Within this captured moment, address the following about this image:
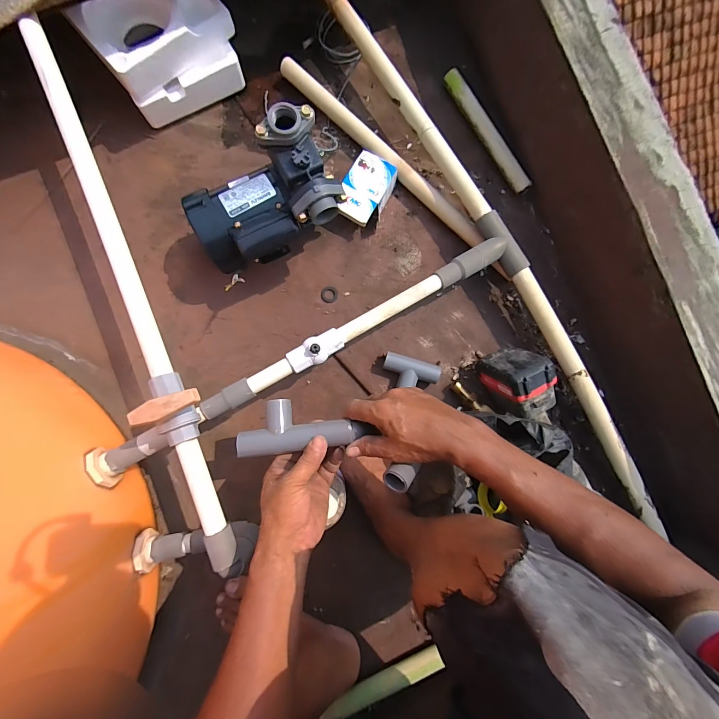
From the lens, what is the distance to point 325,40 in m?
0.680

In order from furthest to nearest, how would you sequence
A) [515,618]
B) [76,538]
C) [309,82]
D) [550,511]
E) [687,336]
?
[309,82], [687,336], [76,538], [550,511], [515,618]

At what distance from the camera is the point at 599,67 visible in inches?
20.16

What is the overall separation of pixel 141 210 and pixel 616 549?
839 mm

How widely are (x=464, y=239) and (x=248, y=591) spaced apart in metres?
0.633

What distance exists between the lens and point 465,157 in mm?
686

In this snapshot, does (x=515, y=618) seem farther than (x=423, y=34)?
No

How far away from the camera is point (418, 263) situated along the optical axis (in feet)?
2.167

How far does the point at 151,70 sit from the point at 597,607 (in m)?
0.863

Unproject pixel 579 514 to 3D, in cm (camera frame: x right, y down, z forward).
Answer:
(20.4, 14.4, 31.3)

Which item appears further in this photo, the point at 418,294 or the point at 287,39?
the point at 287,39

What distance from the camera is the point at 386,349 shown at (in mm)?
638

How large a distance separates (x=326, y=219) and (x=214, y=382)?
35.8 centimetres

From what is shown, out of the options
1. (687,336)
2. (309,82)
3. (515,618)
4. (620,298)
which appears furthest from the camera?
(309,82)

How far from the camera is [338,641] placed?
550 mm

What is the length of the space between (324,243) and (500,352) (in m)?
0.389

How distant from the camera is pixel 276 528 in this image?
1.215ft

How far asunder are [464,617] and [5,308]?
33.76 inches

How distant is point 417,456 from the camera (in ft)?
1.230

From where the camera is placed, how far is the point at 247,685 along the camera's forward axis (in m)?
0.294

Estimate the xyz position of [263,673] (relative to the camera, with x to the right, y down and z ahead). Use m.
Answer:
(-0.086, 0.283, 0.303)

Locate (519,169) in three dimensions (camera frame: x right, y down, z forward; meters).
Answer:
(0.309, -0.367, 0.651)

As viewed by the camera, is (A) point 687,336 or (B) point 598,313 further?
(B) point 598,313
